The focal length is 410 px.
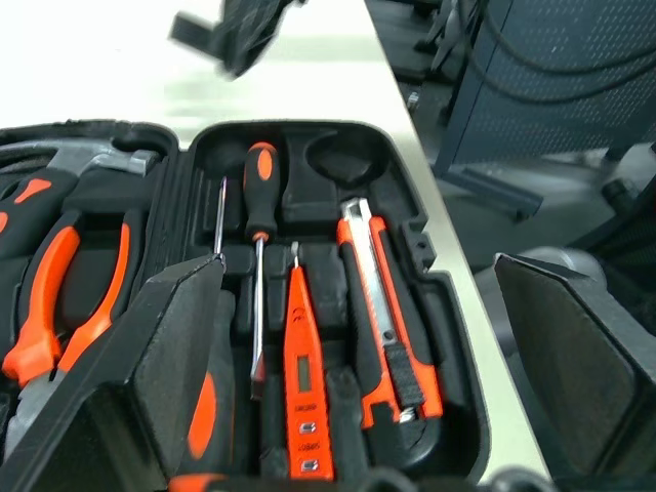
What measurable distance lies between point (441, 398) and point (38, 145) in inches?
11.38

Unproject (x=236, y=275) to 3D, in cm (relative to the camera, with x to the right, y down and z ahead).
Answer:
(-4.7, 1.5, 21.3)

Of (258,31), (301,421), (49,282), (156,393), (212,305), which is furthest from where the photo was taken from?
(258,31)

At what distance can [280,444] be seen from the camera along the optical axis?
6.56 inches

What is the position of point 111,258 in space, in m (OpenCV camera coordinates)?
(-0.115, 0.006, 0.217)

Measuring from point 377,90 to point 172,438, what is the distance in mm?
357

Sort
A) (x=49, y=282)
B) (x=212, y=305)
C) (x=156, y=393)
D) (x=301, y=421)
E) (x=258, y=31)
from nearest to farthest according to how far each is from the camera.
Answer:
1. (x=156, y=393)
2. (x=212, y=305)
3. (x=301, y=421)
4. (x=49, y=282)
5. (x=258, y=31)

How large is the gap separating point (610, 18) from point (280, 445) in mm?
1370

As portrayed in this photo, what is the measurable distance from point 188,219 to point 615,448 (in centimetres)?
21.5

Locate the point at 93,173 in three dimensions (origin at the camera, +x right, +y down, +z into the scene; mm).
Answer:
(-144, -46, 252)

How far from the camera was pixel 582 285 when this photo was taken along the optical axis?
0.075 meters

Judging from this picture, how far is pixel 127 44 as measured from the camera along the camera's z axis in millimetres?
381

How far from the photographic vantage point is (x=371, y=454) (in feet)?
0.543

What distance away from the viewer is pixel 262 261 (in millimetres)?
221

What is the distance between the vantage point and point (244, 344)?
0.649 ft

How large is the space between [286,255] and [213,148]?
11.0cm

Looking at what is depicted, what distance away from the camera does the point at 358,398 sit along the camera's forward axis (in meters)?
0.178

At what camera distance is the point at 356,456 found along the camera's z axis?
0.529ft

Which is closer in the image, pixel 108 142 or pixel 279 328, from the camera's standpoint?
pixel 279 328

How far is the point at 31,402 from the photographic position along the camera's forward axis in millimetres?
162

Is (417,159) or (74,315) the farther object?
(417,159)

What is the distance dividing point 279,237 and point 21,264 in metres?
0.133

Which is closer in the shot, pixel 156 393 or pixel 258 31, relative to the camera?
pixel 156 393
